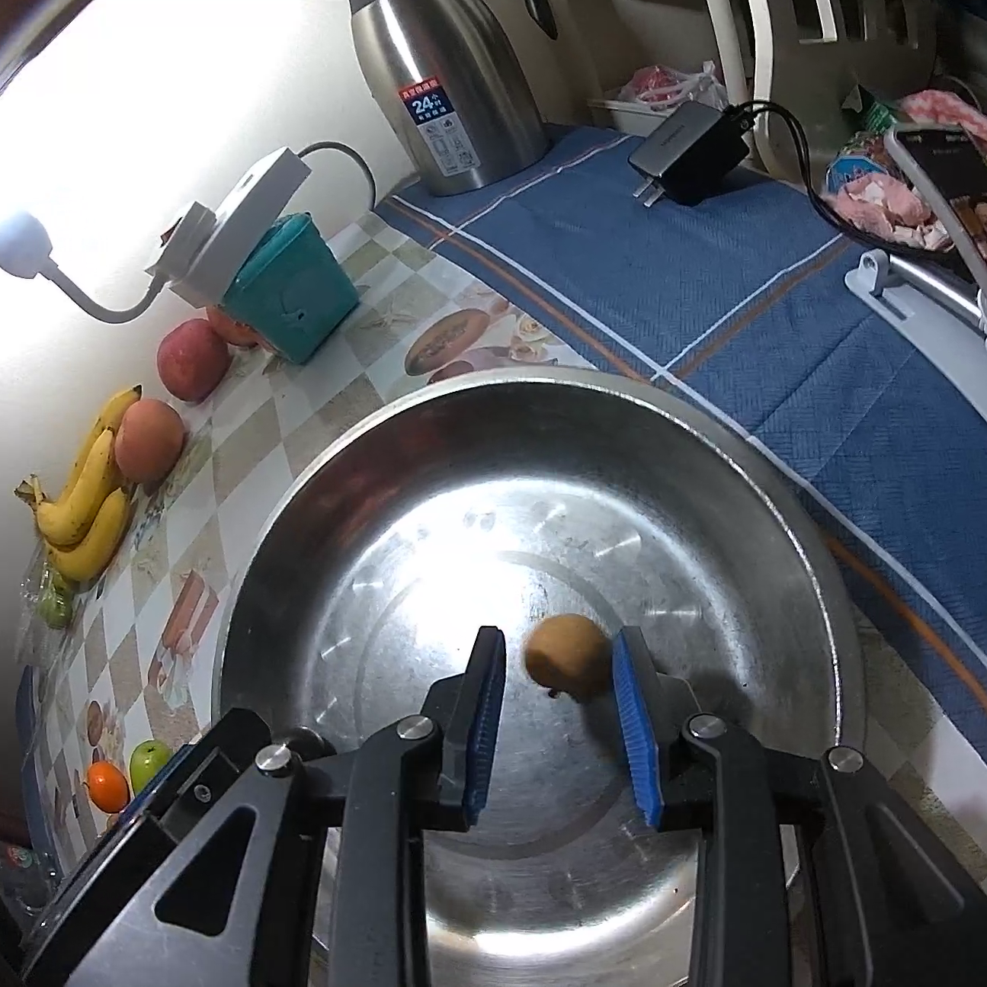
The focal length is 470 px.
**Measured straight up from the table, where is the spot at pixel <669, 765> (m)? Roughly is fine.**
Its height is 0.07 m.

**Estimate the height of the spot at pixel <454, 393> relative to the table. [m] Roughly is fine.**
Its height is 0.03 m.

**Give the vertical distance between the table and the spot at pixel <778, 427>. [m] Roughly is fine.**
It's 0.00 m up.

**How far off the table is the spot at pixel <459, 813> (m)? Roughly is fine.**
It's 0.08 m up.

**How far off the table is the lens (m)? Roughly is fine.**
The camera is at 0.15 m.

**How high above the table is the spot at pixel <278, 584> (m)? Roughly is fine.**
Its height is 0.02 m.

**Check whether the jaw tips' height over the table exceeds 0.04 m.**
no

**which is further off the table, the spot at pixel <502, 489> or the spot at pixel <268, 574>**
It's the spot at pixel <268, 574>.

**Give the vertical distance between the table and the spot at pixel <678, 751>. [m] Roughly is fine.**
It's 0.06 m up.

